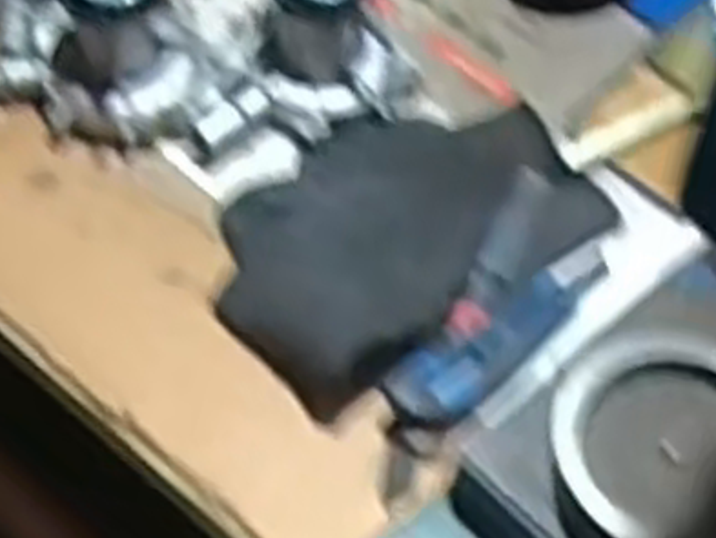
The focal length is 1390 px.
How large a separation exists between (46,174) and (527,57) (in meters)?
0.331

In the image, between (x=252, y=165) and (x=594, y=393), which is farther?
(x=252, y=165)

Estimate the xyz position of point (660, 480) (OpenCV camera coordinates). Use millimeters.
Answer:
(160, 112, 725)

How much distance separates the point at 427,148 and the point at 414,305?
147 millimetres

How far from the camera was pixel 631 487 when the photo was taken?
2.360ft

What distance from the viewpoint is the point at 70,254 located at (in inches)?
34.42

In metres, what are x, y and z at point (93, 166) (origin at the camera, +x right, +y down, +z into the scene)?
(-0.165, -0.065, 0.906)

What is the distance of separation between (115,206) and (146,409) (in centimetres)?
14.6

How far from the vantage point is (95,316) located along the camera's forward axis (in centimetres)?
84.6

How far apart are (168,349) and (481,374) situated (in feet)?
0.605

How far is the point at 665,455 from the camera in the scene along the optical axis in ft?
2.403

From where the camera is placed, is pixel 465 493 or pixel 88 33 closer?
pixel 465 493

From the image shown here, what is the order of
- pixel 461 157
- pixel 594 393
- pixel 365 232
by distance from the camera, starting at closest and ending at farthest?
pixel 594 393 → pixel 365 232 → pixel 461 157

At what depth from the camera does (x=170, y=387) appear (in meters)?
0.820

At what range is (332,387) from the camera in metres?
0.775

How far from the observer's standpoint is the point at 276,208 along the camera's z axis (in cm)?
86.5

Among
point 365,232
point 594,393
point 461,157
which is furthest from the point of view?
point 461,157

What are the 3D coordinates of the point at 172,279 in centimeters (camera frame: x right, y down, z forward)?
(-11.1, 0.6, 86.1)

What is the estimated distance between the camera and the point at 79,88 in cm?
91.2

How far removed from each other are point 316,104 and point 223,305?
15.3 cm

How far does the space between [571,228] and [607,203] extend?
3.1 centimetres

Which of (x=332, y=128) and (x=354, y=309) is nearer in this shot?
(x=354, y=309)

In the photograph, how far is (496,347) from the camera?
816 millimetres
